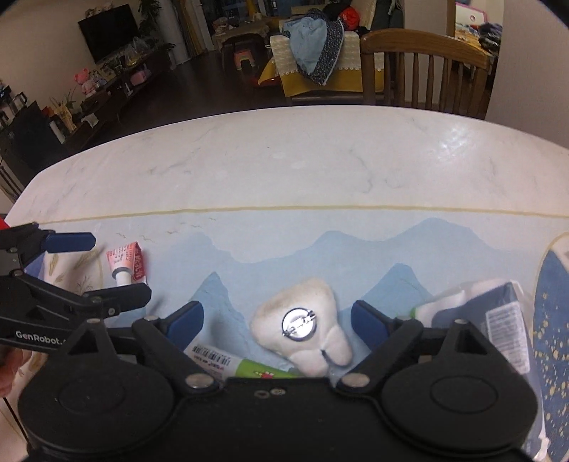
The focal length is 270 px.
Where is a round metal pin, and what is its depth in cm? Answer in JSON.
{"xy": [302, 328], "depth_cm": 13.8}
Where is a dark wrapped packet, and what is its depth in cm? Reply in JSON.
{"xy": [498, 320], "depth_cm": 8.1}
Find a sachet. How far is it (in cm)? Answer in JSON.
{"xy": [126, 263], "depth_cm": 18.2}
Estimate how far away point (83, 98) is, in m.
2.027
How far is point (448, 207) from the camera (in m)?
0.195
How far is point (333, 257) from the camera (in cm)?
18.8
